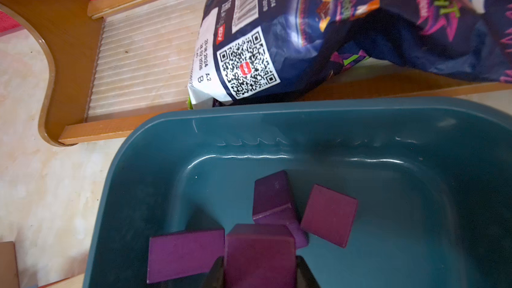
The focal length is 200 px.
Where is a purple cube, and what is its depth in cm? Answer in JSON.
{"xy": [260, 252], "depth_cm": 8.2}
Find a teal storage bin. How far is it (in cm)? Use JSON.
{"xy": [438, 272], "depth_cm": 13.1}
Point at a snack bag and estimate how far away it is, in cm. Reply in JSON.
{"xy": [287, 31], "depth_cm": 10.9}
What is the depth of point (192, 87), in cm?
14.1
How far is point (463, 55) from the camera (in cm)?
10.6
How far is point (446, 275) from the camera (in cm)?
12.9
